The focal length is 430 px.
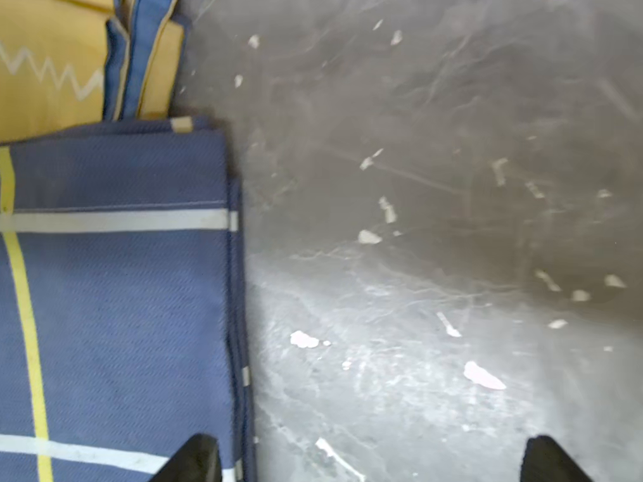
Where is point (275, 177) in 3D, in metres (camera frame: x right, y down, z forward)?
(-0.020, -0.027, 0.196)

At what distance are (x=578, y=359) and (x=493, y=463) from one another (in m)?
0.054

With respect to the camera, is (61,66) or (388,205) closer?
(388,205)

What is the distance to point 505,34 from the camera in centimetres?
15.7

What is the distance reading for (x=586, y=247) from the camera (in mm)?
156

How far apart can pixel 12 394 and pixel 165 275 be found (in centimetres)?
10.7

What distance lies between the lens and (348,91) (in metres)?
0.180

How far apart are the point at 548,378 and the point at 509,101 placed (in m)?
0.104

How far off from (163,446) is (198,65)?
0.168 meters

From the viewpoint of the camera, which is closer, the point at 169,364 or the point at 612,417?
the point at 612,417

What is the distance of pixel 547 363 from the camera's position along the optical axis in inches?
6.53

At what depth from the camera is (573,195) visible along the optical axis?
0.156 meters

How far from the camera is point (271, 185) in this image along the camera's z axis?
0.649 ft

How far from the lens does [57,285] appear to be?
8.60 inches

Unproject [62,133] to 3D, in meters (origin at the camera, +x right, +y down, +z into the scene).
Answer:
(-0.123, -0.049, 0.214)

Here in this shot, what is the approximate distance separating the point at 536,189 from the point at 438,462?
0.115 metres

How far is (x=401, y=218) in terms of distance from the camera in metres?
0.179

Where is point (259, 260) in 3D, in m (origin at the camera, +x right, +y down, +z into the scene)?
(-0.028, 0.008, 0.203)

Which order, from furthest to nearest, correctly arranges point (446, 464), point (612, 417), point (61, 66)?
point (61, 66)
point (446, 464)
point (612, 417)

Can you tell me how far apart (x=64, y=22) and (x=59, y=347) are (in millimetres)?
143

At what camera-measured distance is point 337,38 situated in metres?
0.179

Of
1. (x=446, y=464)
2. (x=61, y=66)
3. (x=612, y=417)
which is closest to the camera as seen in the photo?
(x=612, y=417)

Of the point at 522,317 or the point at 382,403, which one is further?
the point at 382,403
